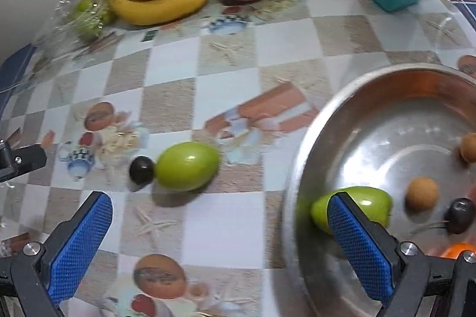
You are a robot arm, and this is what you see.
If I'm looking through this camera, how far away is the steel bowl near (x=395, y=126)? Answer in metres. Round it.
0.18m
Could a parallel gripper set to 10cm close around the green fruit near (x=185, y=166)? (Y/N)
Y
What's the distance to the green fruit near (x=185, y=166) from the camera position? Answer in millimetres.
193mm
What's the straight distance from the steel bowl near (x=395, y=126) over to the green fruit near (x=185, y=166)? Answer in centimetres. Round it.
18cm
